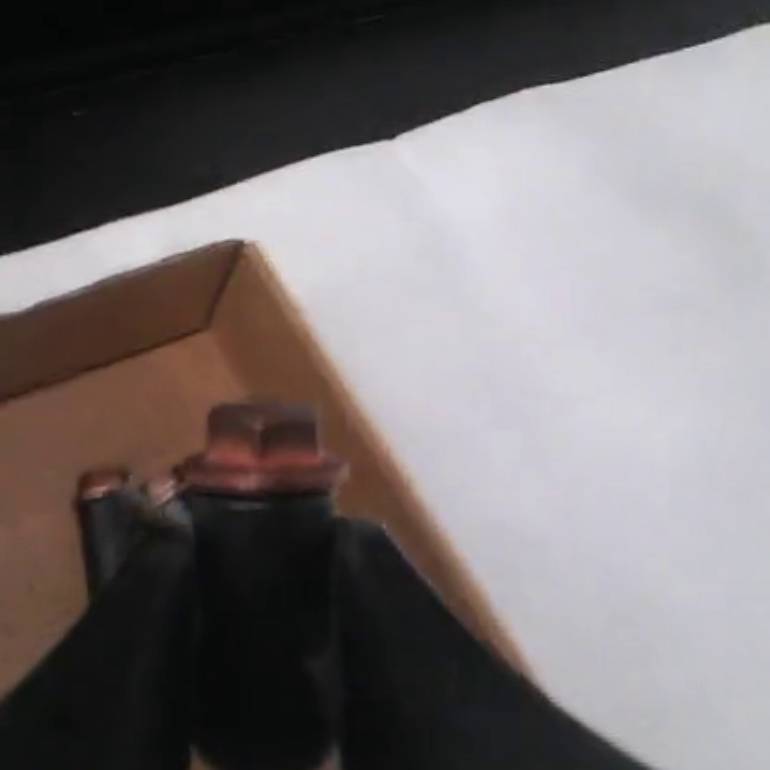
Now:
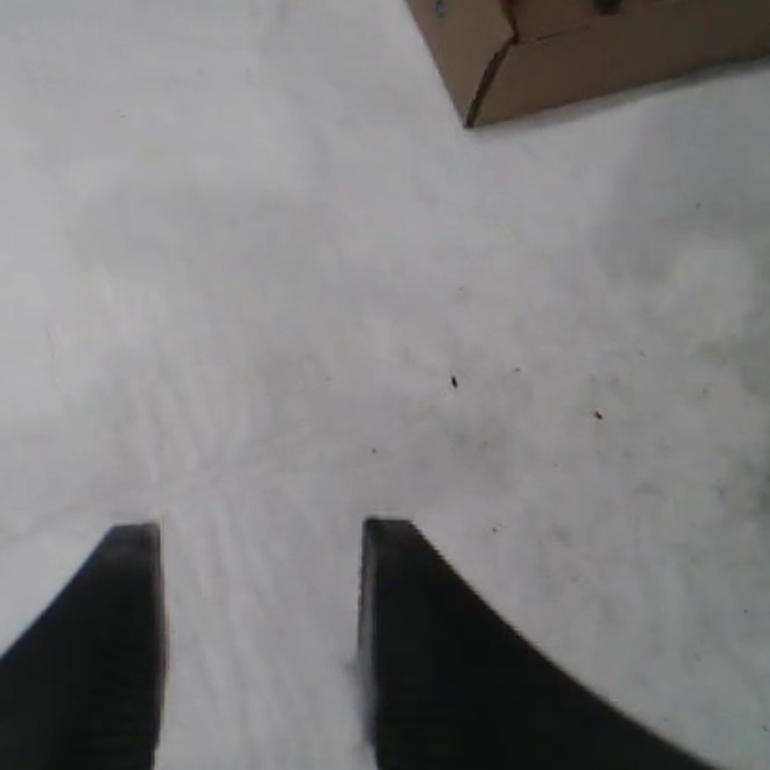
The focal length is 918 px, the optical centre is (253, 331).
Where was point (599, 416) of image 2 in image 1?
out of view
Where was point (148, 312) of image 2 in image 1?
out of view
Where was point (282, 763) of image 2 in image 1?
out of view
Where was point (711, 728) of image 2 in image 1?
out of view
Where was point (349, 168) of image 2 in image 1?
out of view
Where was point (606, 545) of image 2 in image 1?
out of view
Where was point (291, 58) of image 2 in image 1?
out of view
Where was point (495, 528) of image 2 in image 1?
out of view
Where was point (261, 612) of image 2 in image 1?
out of view
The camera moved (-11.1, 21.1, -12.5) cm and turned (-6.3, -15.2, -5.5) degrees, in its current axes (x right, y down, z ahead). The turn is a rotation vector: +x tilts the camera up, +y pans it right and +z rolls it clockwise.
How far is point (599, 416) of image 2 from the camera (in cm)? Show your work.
In image 1: out of view, so can't triangulate
Depth by eye ≈ 32.2 cm
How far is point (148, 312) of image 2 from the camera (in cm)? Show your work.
In image 1: out of view, so can't triangulate
Depth by eye ≈ 33.0 cm
